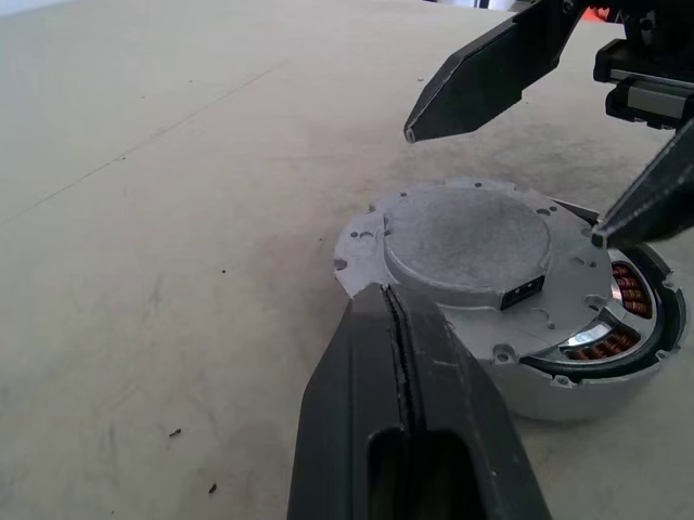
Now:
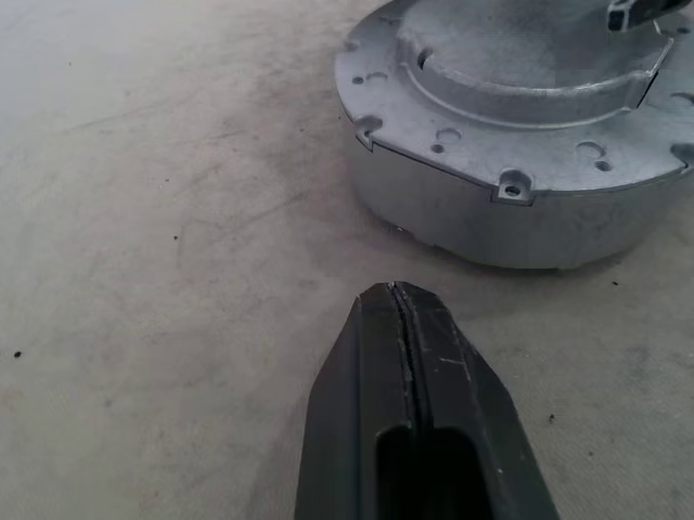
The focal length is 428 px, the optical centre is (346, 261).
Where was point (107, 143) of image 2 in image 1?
[294, 174]
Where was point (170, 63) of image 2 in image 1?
[346, 135]
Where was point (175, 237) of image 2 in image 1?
[317, 238]
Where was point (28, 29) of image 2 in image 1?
[266, 91]
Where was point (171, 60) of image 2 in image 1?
[347, 133]
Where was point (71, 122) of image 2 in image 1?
[276, 156]
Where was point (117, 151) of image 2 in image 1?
[299, 180]
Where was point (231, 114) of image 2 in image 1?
[373, 178]
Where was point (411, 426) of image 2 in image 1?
on the gripper
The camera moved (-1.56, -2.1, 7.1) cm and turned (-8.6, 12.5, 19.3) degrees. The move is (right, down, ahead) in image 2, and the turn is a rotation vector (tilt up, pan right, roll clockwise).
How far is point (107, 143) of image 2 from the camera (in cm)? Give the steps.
Same point in image 1: (294, 174)
Lens distortion: small
Without the rotation = (294, 174) rotated by (8.6, -12.5, -19.3) degrees = (152, 139)
Disparity in x = 152 - 107 = 45 px
Pixels from centre = 152 - 346 = -194 px
Depth = (focal length * move right - pixels from centre * move ahead) / disparity = (428 * (-1.56) - (-194) * 7.1) / 45 = (-667.68 - (-1377.4)) / 45 = 709.72 / 45 = 15.8 cm
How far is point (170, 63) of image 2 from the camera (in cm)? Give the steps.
Same point in image 1: (346, 135)
Lens distortion: small
Without the rotation = (346, 135) rotated by (8.6, -12.5, -19.3) degrees = (192, 81)
Disparity in x = 192 - 170 = 22 px
Pixels from centre = 192 - 346 = -154 px
Depth = (focal length * move right - pixels from centre * move ahead) / disparity = (428 * (-1.56) - (-154) * 7.1) / 22 = (-667.68 - (-1093.4)) / 22 = 425.72 / 22 = 19.4 cm
